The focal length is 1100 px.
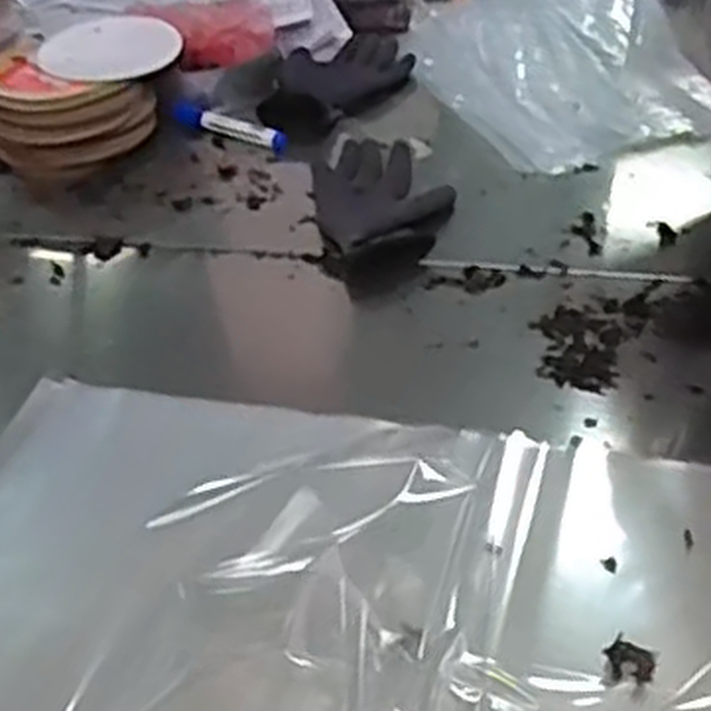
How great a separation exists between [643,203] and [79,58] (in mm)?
556

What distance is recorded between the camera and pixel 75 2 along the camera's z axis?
1.358m

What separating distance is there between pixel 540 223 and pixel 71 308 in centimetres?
39.4

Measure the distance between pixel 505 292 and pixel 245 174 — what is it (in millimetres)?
300

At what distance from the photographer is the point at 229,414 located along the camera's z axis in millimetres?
769

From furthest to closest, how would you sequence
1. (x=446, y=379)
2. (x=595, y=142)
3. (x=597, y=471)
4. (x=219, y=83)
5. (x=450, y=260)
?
(x=219, y=83) → (x=595, y=142) → (x=450, y=260) → (x=446, y=379) → (x=597, y=471)

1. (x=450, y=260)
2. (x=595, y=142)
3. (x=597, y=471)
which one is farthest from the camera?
(x=595, y=142)

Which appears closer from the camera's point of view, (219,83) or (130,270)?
(130,270)

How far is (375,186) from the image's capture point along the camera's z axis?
3.198 ft

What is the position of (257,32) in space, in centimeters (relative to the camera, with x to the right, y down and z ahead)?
(-10.0, -32.4, 114.4)

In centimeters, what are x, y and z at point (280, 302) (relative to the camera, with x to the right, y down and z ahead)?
(-6.0, -4.1, 88.1)

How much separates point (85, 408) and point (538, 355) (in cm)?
32.6

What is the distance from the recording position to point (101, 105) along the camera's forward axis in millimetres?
1058

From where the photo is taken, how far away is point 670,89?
1.119 meters

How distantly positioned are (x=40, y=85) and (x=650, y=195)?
1.876ft

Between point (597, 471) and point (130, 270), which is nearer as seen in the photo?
point (597, 471)

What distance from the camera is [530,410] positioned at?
761 millimetres

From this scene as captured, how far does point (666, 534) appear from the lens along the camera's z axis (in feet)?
2.157

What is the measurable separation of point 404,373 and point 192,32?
0.483m

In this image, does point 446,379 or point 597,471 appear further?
point 446,379

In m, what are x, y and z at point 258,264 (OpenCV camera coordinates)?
(-0.080, -0.073, 0.917)

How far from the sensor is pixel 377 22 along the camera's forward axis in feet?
4.134

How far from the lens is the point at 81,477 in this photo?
71.8cm
